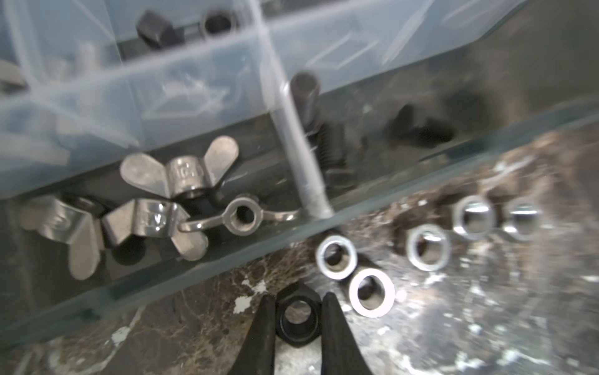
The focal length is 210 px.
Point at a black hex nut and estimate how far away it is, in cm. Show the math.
Pixel: (157, 32)
Opposite edges: (146, 44), (169, 21)
Apparent span = sqrt((169 - 146)**2 + (44 - 21)**2) = 33 px
Real span ~ 1.6 cm
Distance from the camera = focal length * real span / apparent span = 210 * 1.6 / 33 = 10.2 cm
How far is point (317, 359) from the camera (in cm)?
11.6
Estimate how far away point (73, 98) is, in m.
0.066
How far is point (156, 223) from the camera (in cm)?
9.8
